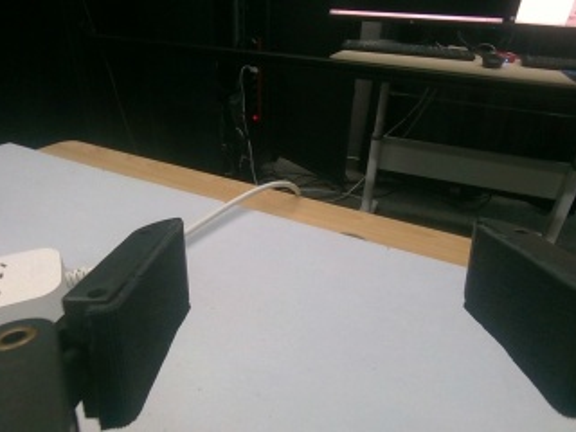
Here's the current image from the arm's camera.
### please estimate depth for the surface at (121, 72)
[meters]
1.461 m

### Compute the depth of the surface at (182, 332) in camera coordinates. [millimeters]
293 mm

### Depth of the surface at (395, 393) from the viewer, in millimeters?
256 mm

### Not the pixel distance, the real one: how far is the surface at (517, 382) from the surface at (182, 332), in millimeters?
240 mm

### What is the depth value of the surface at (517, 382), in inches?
10.6 in

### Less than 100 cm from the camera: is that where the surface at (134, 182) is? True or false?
true

